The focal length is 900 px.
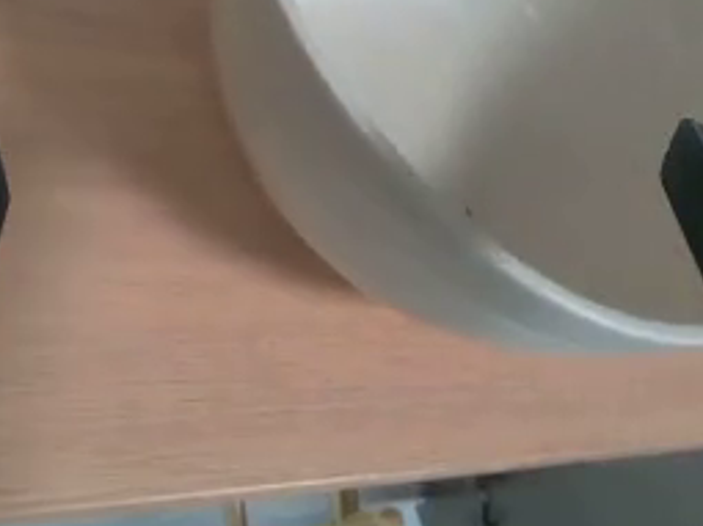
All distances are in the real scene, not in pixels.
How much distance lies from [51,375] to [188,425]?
27mm

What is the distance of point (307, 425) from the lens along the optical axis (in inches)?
6.95

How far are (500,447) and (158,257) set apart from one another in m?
0.085

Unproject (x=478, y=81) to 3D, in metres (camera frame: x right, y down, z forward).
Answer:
(0.033, -0.048, 0.238)

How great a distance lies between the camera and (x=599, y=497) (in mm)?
751

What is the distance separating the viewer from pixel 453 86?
23.5 cm

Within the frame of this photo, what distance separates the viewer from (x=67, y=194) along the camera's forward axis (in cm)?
16.9

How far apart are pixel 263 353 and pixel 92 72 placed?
6.9cm

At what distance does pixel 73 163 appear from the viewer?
0.172m

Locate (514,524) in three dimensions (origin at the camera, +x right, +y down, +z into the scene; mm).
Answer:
(143, 234, 838)

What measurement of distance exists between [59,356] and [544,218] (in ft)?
0.407

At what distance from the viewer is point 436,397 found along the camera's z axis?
196mm

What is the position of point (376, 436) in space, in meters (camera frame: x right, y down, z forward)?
(0.004, 0.035, 0.184)

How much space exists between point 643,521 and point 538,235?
1.843 ft

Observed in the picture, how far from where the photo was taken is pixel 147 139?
0.184 meters

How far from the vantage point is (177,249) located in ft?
0.582

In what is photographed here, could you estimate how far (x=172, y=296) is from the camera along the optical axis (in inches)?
6.79
